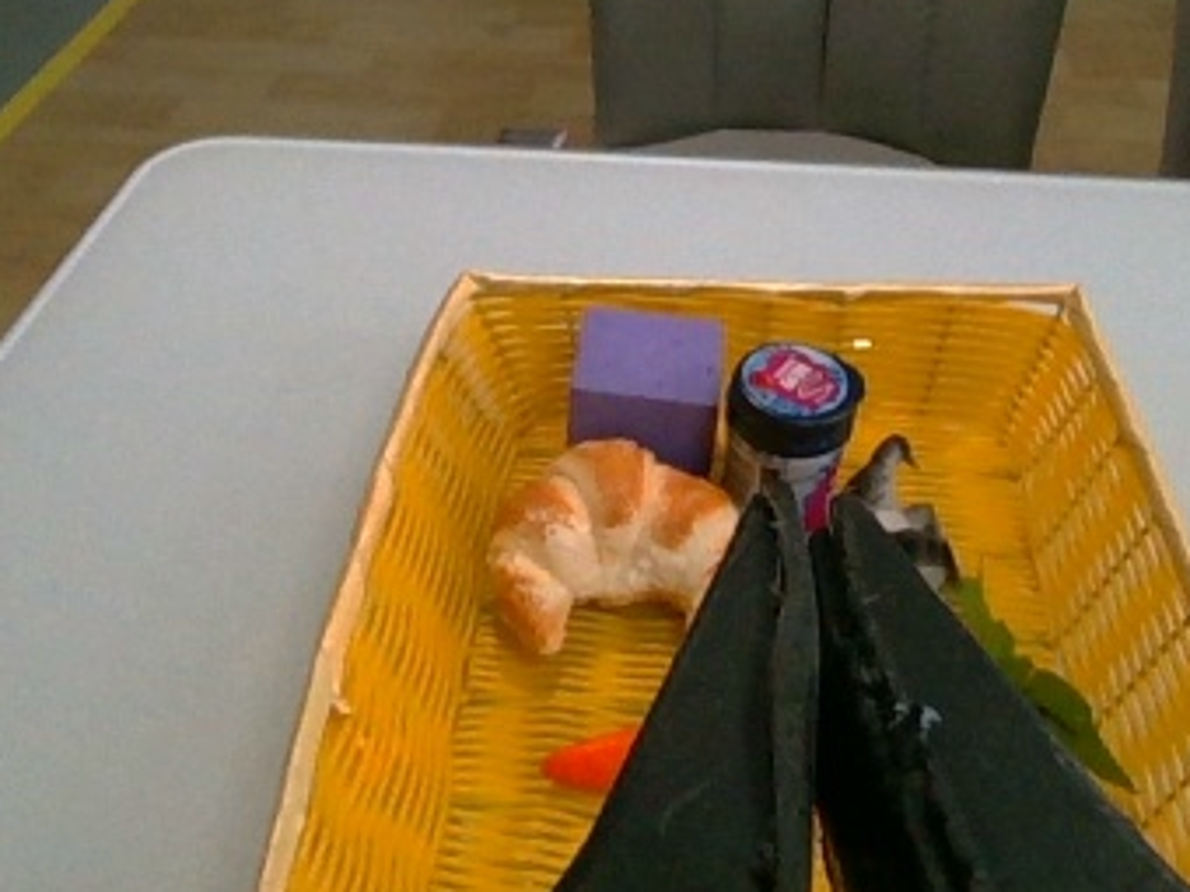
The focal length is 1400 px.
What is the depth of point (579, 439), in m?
0.546
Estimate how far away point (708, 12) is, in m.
1.259
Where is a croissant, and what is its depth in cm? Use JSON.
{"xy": [614, 526], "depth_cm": 50.7}
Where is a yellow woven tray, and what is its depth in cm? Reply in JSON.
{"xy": [418, 841], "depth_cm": 42.8}
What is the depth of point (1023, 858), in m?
0.065
